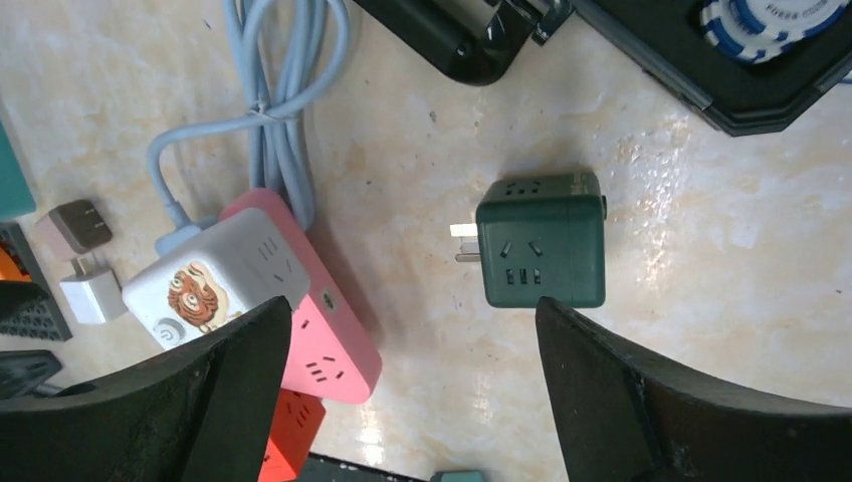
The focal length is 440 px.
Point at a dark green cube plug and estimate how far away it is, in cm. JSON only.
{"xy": [540, 213], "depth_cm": 19.8}
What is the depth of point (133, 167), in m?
0.337
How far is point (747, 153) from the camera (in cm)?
21.2
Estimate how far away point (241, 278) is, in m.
0.192
